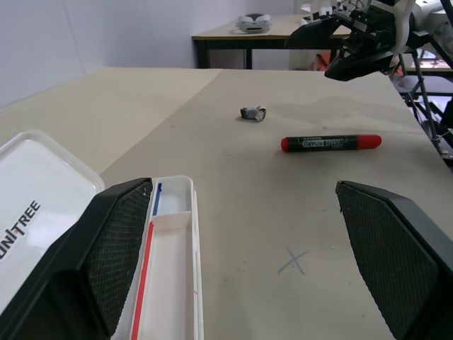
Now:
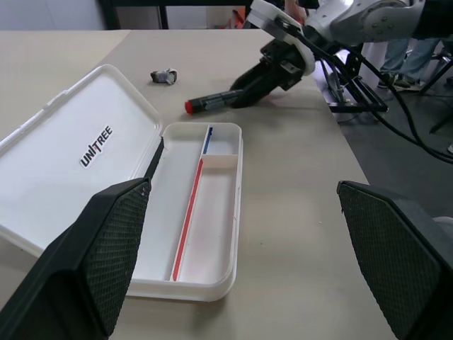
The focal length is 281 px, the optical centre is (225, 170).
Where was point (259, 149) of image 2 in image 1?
hidden
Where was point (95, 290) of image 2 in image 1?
on the gripper
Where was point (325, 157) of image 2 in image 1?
hidden
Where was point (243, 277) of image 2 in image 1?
out of view
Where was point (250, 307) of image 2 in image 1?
out of view
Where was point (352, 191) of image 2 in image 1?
on the gripper
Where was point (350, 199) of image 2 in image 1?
on the gripper
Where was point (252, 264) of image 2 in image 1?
out of view
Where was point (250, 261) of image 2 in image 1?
out of view
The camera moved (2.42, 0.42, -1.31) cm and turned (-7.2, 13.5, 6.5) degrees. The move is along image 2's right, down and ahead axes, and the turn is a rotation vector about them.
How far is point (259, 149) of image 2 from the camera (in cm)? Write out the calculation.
Same point in image 1: hidden, so can't triangulate
Depth by eye ≈ 30.3 cm
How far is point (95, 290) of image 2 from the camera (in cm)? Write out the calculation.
Same point in image 1: it moves with the camera, so can't triangulate
Depth by eye ≈ 6.1 cm
